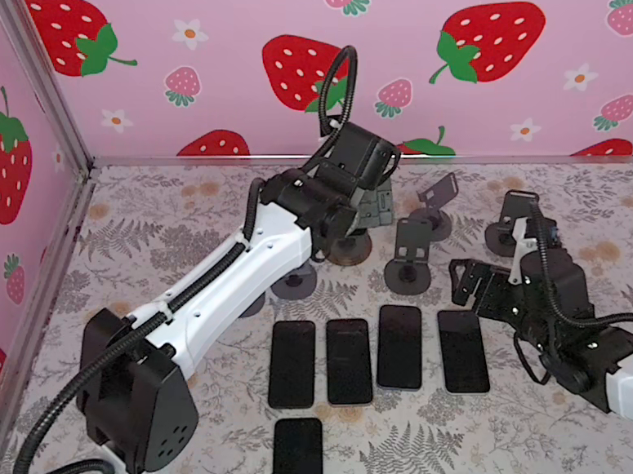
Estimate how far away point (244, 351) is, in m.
0.969
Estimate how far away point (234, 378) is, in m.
0.937
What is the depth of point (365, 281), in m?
1.052
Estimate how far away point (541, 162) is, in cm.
123.5
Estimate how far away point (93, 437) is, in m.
0.531
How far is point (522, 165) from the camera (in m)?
1.229
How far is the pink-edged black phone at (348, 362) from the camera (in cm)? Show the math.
Opposite edges: (348, 319), (348, 404)
Real span: about 13.8 cm
Apparent span = 404 - 319 = 85 px
Focal length: about 600 px
Depth = focal length * real span / apparent span = 600 * 13.8 / 85 = 97.4 cm
